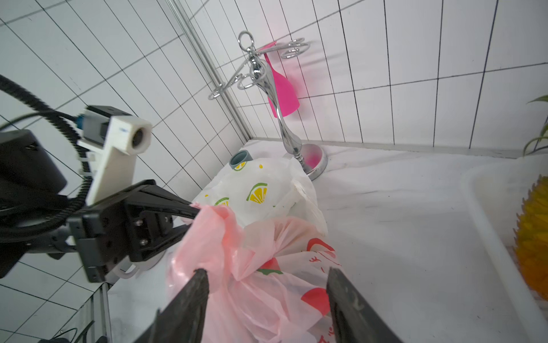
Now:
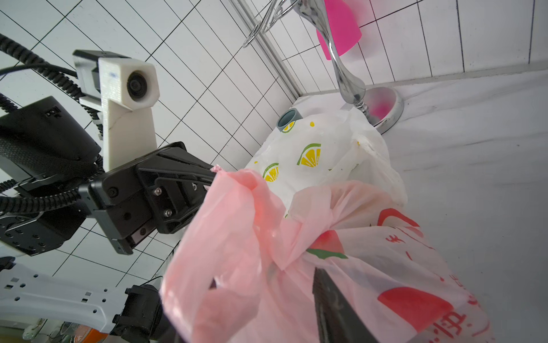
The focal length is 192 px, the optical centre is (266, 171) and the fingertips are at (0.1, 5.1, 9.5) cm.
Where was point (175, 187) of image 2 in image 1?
[153, 219]
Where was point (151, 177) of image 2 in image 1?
[136, 210]
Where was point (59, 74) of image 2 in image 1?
[59, 119]
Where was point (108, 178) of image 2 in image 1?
[103, 210]
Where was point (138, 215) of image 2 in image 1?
[117, 244]
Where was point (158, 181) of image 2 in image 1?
[143, 213]
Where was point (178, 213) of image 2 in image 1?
[153, 242]
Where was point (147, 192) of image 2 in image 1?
[130, 223]
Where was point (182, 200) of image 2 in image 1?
[157, 231]
